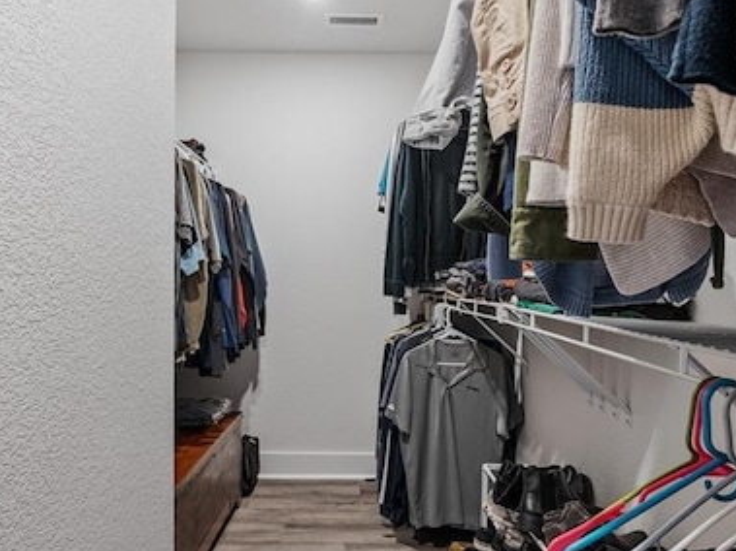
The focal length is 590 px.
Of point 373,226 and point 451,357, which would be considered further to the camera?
point 373,226

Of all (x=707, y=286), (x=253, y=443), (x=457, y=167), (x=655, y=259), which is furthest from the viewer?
(x=253, y=443)

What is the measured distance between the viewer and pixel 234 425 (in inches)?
110

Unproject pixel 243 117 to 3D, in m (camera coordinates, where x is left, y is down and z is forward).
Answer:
(0.72, -0.91, 3.36)

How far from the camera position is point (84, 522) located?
3.57ft

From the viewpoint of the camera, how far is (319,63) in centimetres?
338

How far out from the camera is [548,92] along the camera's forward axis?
2.19 ft

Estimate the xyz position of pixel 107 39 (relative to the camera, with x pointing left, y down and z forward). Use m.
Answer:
(0.54, -0.49, 1.20)

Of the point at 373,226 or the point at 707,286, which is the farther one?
the point at 373,226

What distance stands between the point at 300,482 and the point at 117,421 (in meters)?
2.19

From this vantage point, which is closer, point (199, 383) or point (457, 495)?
point (457, 495)

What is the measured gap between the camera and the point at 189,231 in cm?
197

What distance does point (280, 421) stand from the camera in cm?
334

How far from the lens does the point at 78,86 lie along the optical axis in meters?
1.07

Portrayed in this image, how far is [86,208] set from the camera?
3.61 ft

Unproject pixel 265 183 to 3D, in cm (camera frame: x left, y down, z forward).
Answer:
(60, -53, 337)

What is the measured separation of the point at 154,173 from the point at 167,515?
910mm

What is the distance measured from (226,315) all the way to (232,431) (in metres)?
0.62

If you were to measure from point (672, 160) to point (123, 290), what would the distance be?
110cm

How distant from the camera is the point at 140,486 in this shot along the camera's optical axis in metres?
1.37

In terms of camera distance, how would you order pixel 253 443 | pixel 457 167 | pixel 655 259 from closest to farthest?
pixel 655 259 < pixel 457 167 < pixel 253 443

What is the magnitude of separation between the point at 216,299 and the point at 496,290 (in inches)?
45.4

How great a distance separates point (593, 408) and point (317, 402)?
1834 millimetres
